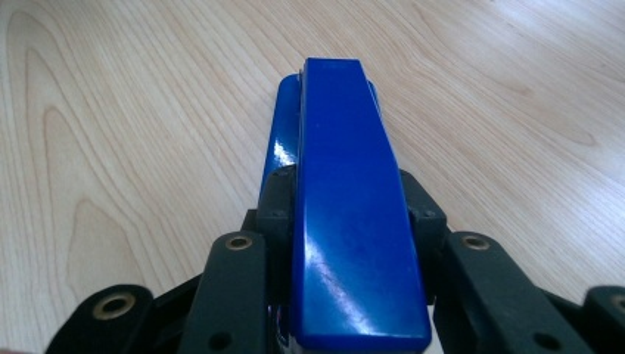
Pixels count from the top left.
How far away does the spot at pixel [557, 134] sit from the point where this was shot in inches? I'd estimate 6.5 in.
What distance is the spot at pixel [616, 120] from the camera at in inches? Approximately 6.9 in.
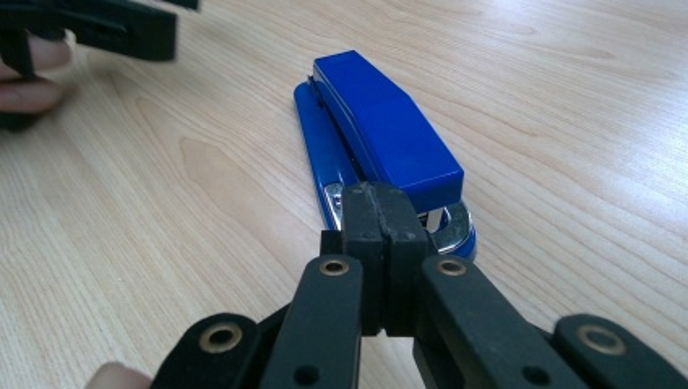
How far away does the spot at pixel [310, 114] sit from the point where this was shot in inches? I'd estimate 7.5 in.
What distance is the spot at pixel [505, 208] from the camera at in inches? Approximately 6.3 in.
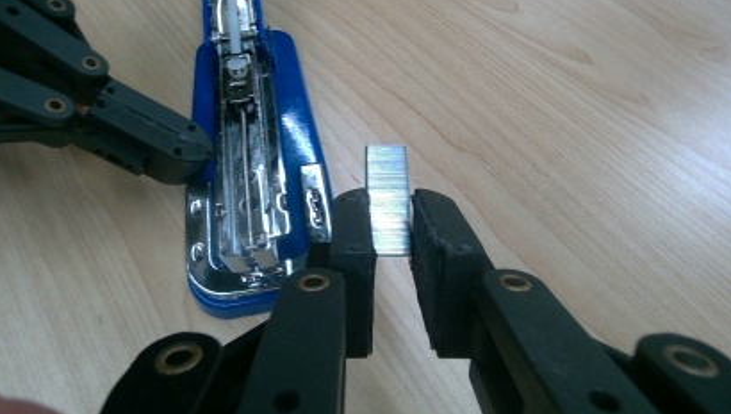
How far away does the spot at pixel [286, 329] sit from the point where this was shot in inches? I'd estimate 2.3 in.
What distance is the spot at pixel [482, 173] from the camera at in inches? Approximately 6.8 in.
